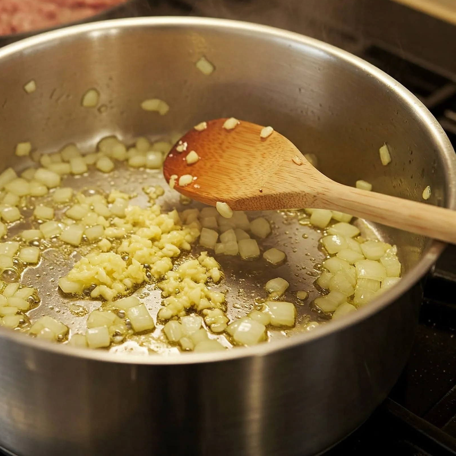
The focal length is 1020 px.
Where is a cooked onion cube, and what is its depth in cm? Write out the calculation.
Pixel: (249, 331)
Opposite edges: (233, 333), (266, 330)
Span in the image = sqrt((266 - 233)^2 + (333 - 330)^2) = 33 px
Real span ≈ 1.4 cm
Distance from the camera = focal length * real span / span in the image = 1020 * 1.4 / 33 = 43.3 cm
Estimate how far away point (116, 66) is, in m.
0.543
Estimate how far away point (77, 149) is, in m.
0.560
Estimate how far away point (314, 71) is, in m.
0.512
